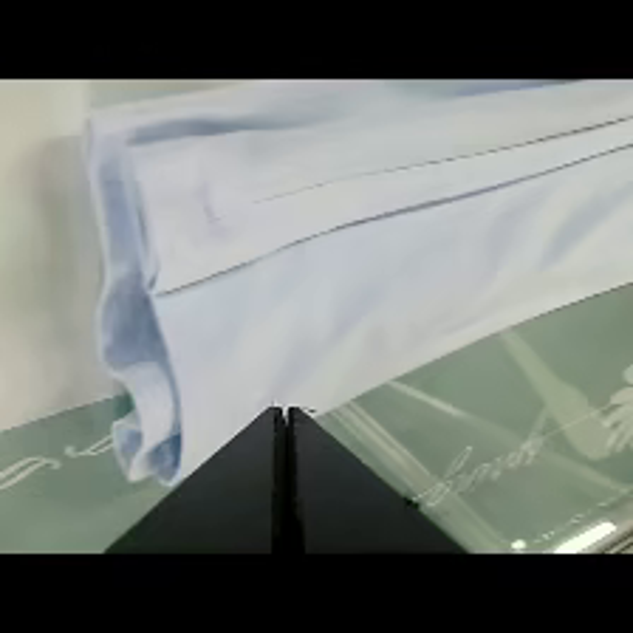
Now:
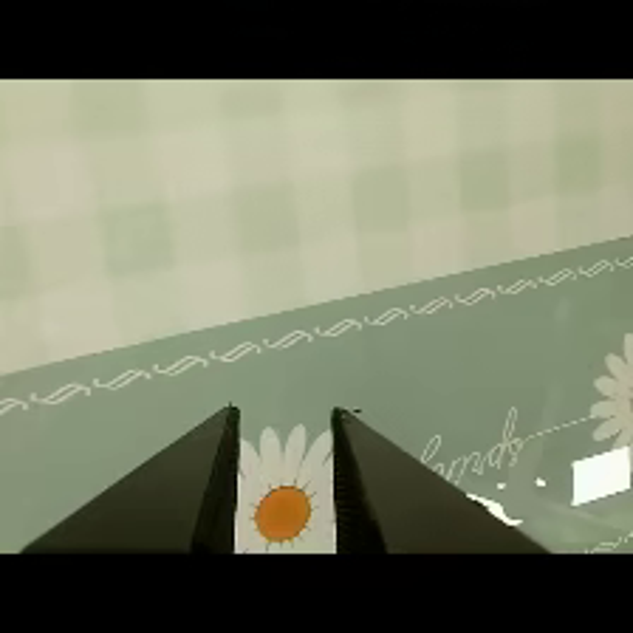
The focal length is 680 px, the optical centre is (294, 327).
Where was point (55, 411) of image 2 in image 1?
[0, 498]
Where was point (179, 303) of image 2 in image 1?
[195, 330]
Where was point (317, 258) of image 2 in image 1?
[384, 254]
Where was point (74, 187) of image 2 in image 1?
[44, 155]
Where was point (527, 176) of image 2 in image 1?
out of view
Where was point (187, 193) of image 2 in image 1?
[229, 164]
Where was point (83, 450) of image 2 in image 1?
[41, 540]
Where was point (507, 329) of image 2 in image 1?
[557, 325]
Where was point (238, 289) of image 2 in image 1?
[278, 303]
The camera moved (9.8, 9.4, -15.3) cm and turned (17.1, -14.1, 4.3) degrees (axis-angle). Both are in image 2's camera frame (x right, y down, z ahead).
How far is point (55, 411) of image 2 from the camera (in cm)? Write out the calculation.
In image 1: (0, 498)
Lens distortion: small
Corrected for the turn = (0, 498) rotated by (-17.1, 14.1, -4.3) degrees = (181, 734)
Parallax in y = 734 - 411 = 323 px
Pixels from centre = 734 - 327 = 407 px
Depth = (focal length * move down - pixels from centre * move ahead) / parallax = (680 * 9.4 - 407 * (-15.3)) / 323 = (6392 - (-6227.1)) / 323 = 12619.1 / 323 = 39.1 cm
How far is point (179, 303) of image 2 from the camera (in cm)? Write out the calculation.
In image 1: (195, 330)
Lens distortion: small
Corrected for the turn = (195, 330) rotated by (-17.1, 14.1, -4.3) degrees = (372, 541)
Parallax in y = 541 - 303 = 238 px
Pixels from centre = 541 - 327 = 214 px
Depth = (focal length * move down - pixels from centre * move ahead) / parallax = (680 * 9.4 - 214 * (-15.3)) / 238 = (6392 - (-3274.2)) / 238 = 9666.2 / 238 = 40.6 cm
